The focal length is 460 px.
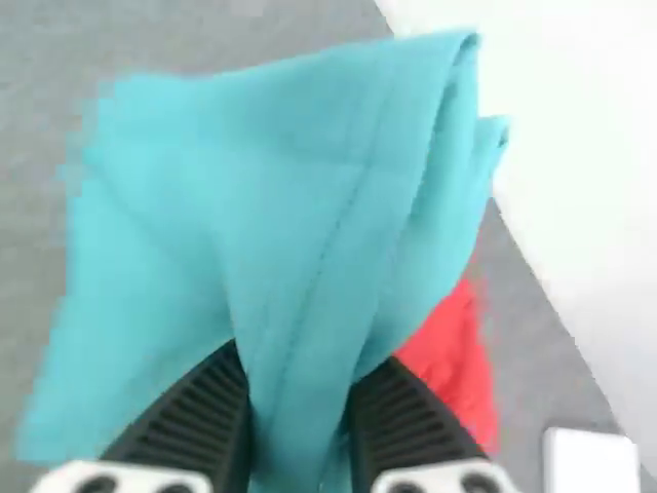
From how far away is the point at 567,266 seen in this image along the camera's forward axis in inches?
12.47

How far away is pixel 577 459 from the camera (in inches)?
11.01

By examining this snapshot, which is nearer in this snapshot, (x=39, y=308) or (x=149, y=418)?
(x=149, y=418)

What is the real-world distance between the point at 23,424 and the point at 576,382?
319 millimetres

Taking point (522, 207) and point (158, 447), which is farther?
point (522, 207)

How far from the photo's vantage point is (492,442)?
0.278 meters

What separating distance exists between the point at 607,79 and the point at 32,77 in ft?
1.025

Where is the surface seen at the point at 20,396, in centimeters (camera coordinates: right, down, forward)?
(-14.9, 7.6, 23.0)

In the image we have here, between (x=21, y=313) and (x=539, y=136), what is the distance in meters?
0.307

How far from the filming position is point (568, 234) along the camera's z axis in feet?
1.003

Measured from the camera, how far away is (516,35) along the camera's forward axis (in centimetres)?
26.4

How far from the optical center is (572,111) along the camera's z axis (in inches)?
10.30

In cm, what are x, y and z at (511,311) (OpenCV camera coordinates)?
(12.2, 4.5, 30.4)

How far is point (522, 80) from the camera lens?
276 mm

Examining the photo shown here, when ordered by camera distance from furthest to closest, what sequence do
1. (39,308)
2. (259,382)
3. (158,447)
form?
(39,308), (259,382), (158,447)

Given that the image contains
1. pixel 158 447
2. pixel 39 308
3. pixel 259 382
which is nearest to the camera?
pixel 158 447

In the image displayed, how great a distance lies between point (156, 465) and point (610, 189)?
0.279 m

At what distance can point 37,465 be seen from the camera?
0.222 meters

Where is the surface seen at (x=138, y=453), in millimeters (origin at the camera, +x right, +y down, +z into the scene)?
(-31, 35, 78)

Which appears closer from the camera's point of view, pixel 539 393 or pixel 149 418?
pixel 149 418

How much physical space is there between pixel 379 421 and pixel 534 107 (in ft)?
0.817

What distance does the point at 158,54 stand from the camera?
0.948ft

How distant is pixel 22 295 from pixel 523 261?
0.299 metres
